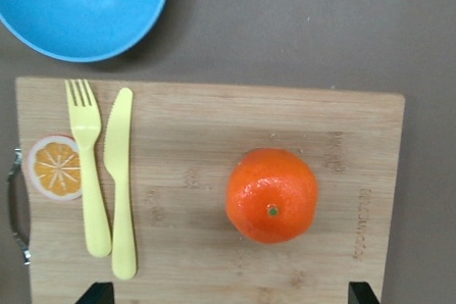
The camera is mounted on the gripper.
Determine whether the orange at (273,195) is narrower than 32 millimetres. no
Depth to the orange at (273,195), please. about 0.294 metres
